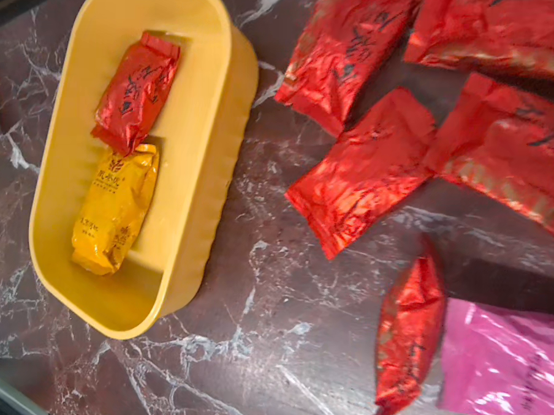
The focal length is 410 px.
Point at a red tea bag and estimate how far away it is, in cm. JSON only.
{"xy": [513, 17], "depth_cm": 20.9}
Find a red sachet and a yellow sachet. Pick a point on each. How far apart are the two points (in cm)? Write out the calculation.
Red sachet: at (366, 7), depth ≈ 25.9 cm
Yellow sachet: at (121, 190), depth ≈ 35.0 cm
Gap in the image plane ≈ 20.4 cm
Depth gap = 35.0 - 25.9 = 9.1 cm
Distance = √(gap in the image plane² + depth gap²) = √(20.4² + 9.1²) = 22.3 cm
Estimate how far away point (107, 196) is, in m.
0.354
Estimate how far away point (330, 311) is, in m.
0.287
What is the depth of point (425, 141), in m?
0.246
